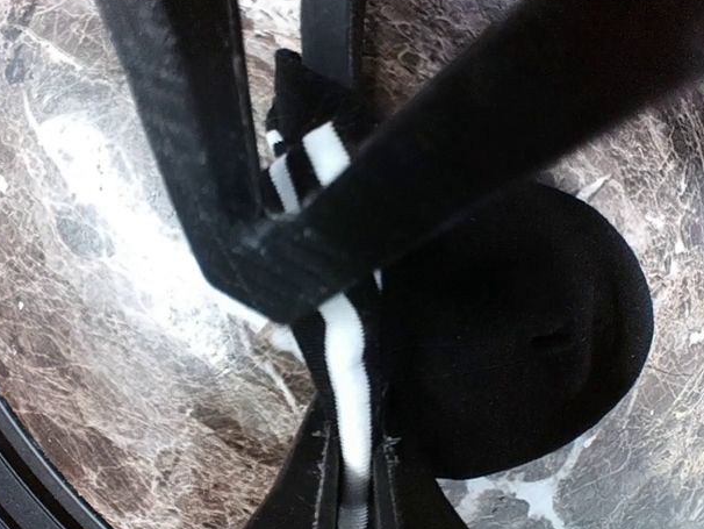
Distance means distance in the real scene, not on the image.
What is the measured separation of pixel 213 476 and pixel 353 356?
0.203 ft

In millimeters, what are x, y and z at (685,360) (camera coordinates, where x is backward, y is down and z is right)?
(-107, 35, 122)

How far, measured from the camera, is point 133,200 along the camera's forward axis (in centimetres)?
8.3

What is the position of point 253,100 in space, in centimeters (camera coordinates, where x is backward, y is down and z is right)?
(-8.5, -3.8, -2.3)

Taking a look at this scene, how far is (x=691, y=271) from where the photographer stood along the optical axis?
10.5 cm

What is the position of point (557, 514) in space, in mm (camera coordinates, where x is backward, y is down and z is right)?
(-105, 85, 70)

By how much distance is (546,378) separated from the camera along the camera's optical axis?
0.313 feet

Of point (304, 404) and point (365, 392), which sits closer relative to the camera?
point (365, 392)

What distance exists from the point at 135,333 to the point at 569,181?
119 millimetres

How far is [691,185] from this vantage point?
0.335ft

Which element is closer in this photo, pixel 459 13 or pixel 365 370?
pixel 365 370

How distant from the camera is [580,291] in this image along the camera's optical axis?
9.5 centimetres

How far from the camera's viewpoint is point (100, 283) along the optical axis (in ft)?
0.28

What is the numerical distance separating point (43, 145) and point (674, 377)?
0.21 m

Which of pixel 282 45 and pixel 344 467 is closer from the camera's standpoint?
pixel 344 467

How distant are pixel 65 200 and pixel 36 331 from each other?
0.119ft

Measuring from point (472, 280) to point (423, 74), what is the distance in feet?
0.17

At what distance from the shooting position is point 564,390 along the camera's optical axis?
0.10 meters

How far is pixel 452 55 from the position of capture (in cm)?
9.0

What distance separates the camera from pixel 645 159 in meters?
0.10

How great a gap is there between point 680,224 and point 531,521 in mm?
110
